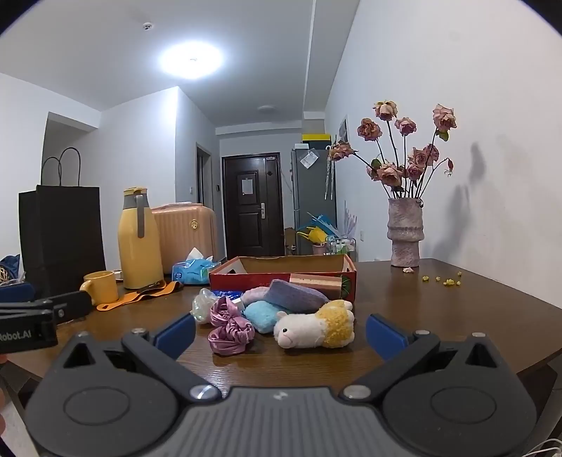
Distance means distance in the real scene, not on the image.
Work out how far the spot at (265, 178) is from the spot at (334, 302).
Estimated: 4.858 m.
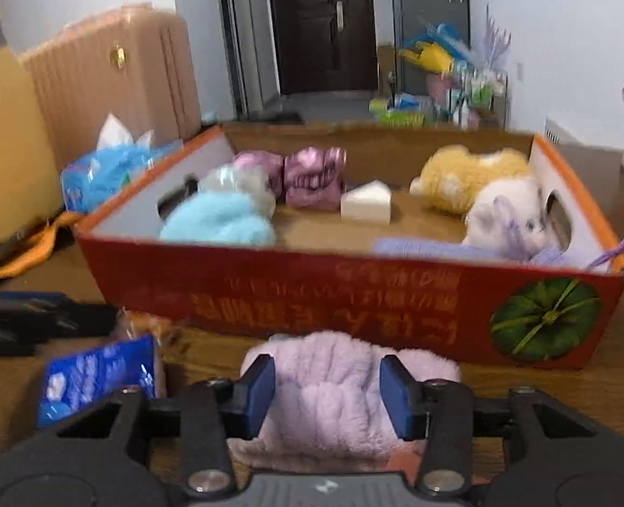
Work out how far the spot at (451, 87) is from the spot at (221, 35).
Estimated: 2.057 m.
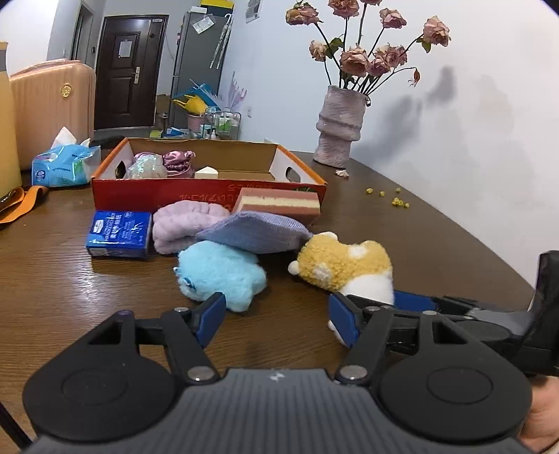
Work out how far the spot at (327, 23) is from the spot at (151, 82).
Estimated: 3.876 m.
